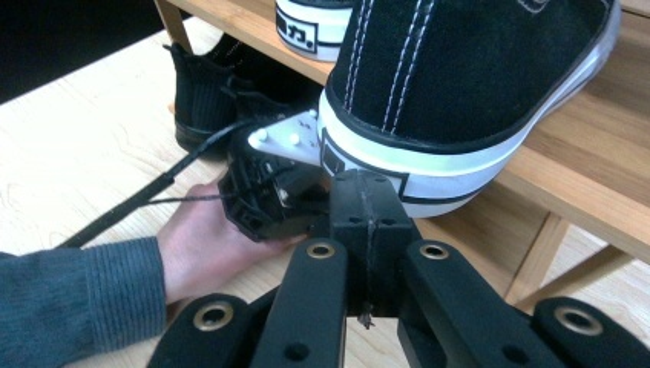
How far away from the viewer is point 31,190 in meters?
0.37

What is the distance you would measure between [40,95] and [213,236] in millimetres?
413

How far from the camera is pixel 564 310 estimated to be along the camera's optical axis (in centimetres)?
5.7

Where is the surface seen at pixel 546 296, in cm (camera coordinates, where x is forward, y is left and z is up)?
(24.0, -16.1, -8.2)

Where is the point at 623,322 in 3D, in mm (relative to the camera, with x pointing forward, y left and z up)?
(294, -265, -123)

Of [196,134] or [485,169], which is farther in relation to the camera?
[196,134]

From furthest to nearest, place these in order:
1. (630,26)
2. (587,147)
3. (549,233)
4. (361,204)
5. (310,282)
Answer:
(549,233) > (630,26) > (587,147) > (361,204) > (310,282)

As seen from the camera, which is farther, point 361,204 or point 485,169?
point 485,169

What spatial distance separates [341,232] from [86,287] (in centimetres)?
21.9

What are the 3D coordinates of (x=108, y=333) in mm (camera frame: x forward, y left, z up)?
(226, 148, -103)

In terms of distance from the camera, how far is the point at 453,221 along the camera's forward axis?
1.140ft

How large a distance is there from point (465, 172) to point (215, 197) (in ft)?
0.54

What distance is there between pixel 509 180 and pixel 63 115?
20.96 inches

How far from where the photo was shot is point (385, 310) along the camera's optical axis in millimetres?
84

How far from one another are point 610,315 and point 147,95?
0.59 m

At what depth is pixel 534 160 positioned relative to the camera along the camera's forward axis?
0.15 m

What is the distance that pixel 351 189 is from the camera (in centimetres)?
10.1

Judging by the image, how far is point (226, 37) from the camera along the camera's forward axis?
365 mm

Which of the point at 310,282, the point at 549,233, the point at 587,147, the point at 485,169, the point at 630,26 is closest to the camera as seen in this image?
the point at 310,282

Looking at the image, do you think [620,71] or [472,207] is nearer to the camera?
[620,71]

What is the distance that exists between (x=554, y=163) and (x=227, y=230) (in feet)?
0.72

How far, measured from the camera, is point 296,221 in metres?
0.26

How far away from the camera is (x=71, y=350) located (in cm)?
21.6
